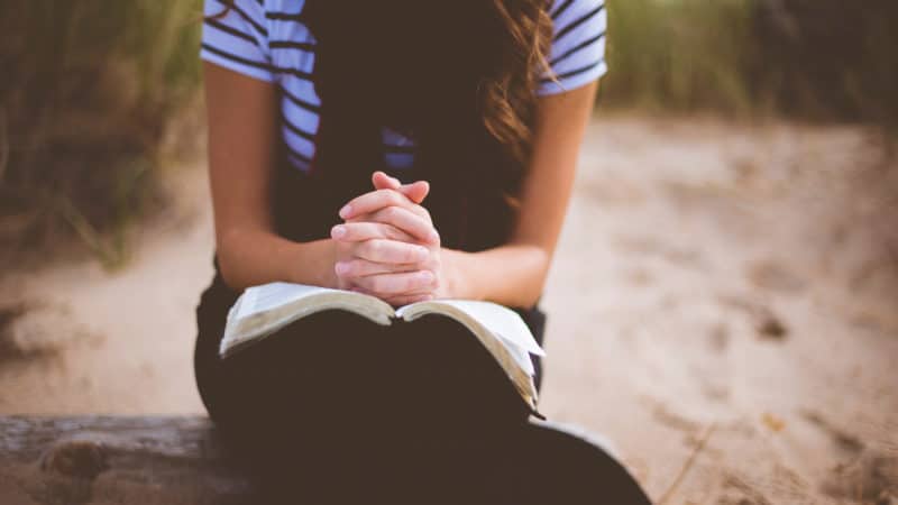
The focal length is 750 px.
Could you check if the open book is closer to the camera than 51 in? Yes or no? yes
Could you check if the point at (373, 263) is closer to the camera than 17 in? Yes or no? no
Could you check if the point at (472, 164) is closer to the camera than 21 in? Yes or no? no
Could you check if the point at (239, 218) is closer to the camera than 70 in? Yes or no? yes
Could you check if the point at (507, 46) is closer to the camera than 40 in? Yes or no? yes
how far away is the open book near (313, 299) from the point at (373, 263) 3.4 in
